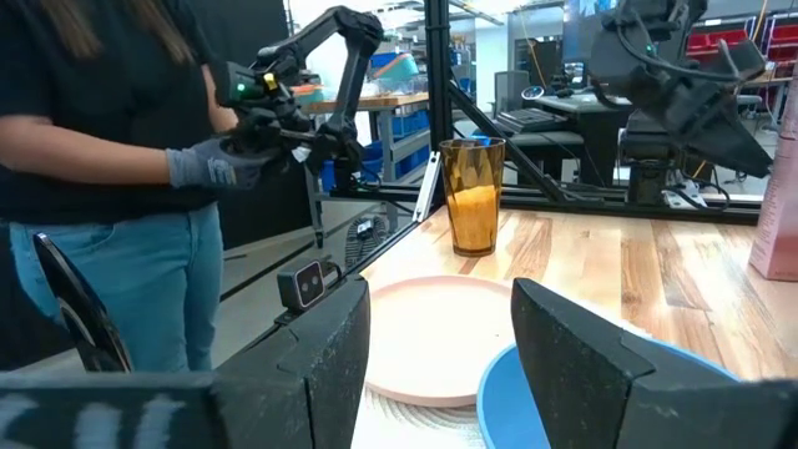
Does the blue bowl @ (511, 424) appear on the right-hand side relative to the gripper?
yep
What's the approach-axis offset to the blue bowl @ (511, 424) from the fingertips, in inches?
Around 3.7 inches to go.
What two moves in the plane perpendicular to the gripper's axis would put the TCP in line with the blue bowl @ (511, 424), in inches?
Shift 2.3 inches right and 5.7 inches down.
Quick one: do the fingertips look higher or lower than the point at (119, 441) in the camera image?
The fingertips are higher in the camera image.
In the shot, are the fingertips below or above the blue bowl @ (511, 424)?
In the shot, the fingertips are above the blue bowl @ (511, 424).
